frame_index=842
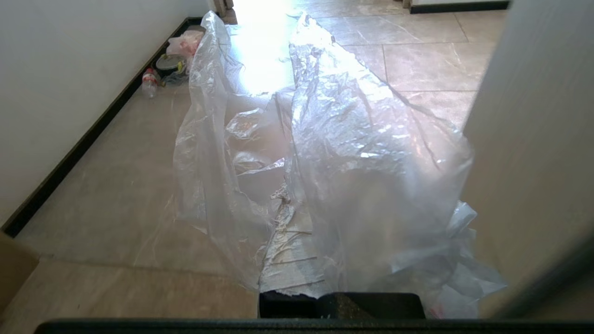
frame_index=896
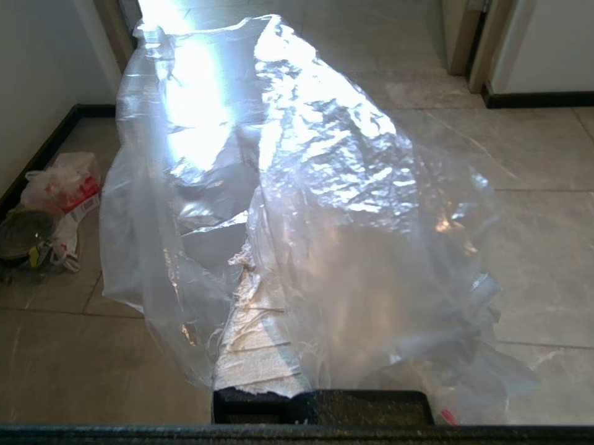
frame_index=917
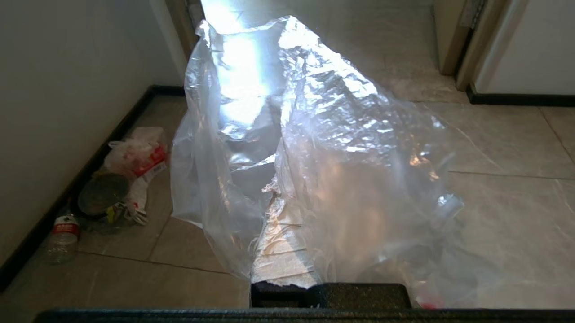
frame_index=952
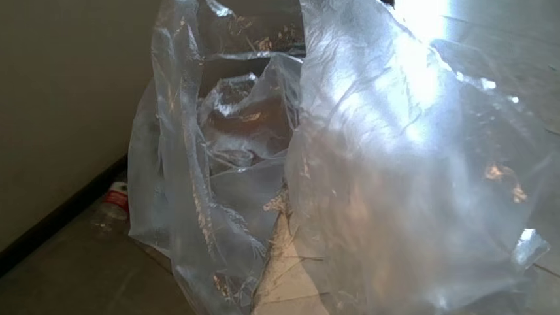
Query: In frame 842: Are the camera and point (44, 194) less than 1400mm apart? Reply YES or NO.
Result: YES
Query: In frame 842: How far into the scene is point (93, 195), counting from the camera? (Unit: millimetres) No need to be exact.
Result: 1002
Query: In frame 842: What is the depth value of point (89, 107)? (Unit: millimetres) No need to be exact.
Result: 1195
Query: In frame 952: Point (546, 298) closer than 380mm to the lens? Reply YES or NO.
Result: NO
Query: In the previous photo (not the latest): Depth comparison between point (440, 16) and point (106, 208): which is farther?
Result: point (440, 16)
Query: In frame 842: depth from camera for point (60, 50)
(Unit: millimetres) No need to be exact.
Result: 1065
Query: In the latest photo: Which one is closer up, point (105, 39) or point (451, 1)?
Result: point (105, 39)
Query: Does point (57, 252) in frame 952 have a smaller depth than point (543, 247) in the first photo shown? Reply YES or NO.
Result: NO
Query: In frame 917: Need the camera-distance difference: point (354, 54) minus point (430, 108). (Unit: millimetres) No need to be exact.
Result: 341
